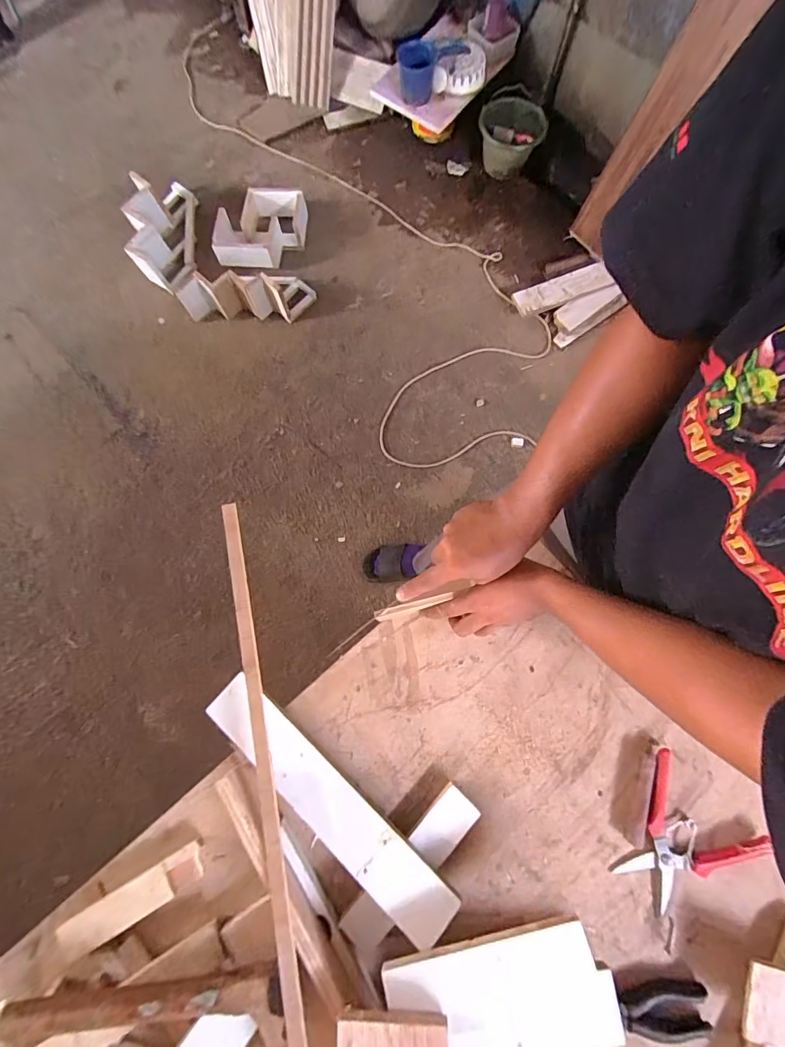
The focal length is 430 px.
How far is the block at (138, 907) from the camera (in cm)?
51.2
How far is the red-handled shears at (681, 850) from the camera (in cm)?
52.8
